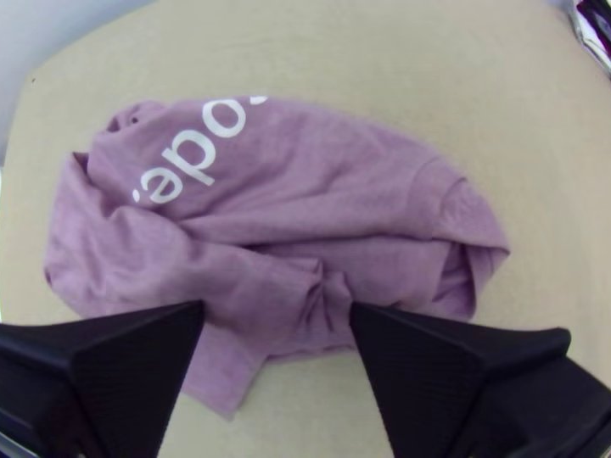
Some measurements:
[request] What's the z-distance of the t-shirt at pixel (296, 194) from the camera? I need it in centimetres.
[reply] 13
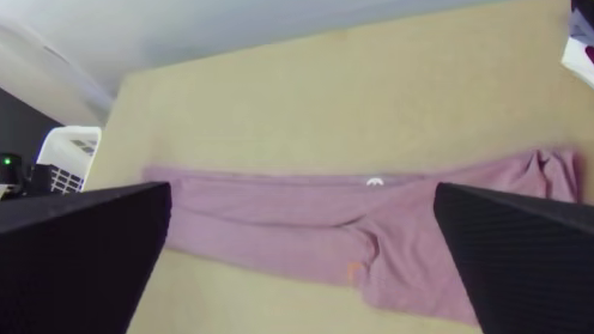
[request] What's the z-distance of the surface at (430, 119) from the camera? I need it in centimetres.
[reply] 43
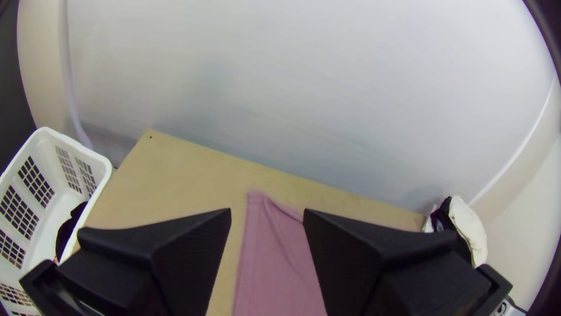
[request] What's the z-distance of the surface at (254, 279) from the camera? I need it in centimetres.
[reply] 32
